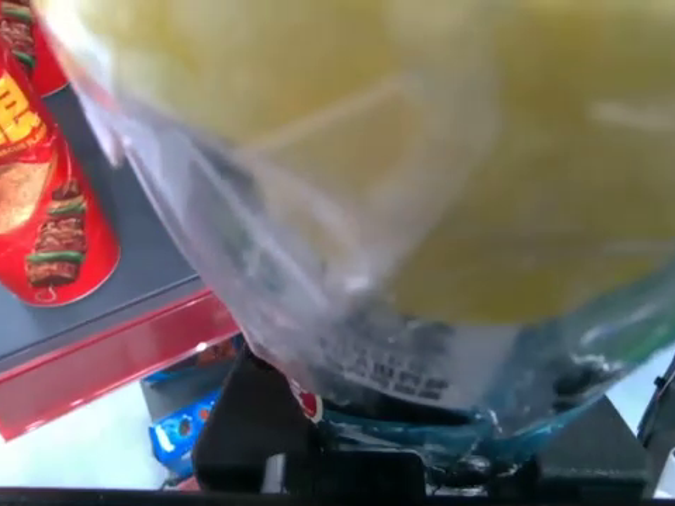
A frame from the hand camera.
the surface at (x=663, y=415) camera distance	378 mm.
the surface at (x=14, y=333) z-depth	261 mm.
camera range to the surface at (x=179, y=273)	285 mm.
